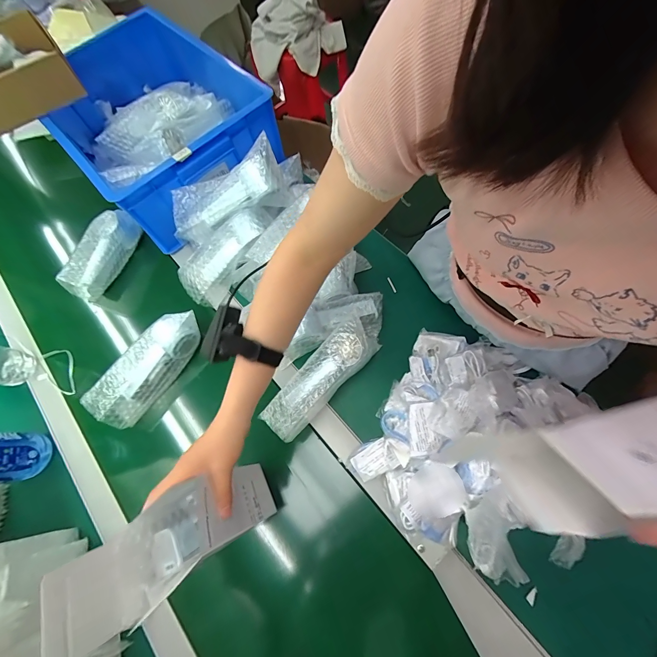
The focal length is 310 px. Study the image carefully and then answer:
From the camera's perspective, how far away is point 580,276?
0.220m

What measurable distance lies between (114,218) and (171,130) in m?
0.206

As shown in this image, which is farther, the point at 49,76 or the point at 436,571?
the point at 49,76

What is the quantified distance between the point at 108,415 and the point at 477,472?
1.774 ft

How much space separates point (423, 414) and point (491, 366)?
0.131m

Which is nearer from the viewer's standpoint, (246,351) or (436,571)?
(246,351)

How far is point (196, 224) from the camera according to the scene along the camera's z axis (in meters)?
0.541

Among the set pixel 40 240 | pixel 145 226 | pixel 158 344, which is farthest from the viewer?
pixel 40 240

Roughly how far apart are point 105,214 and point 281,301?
49.6cm

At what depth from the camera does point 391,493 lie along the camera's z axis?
0.444m

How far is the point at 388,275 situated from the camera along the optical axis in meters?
0.582

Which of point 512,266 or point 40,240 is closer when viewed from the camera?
point 512,266

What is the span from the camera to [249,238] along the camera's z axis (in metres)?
0.529

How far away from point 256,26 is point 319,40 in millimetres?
251

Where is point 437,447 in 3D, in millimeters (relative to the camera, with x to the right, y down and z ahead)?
(154, 167, 438)

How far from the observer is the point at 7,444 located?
461 millimetres

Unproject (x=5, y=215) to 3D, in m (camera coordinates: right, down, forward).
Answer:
(-1.159, -0.405, 1.118)

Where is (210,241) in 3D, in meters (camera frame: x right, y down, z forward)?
(-0.208, -0.153, 0.547)

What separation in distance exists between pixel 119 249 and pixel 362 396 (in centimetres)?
56.1

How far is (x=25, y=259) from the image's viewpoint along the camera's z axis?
47.58 inches

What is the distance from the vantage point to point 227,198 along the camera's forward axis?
1.698 feet

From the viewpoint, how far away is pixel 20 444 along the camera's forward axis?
0.479 metres

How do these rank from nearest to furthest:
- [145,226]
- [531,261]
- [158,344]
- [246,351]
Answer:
[531,261] < [246,351] < [158,344] < [145,226]
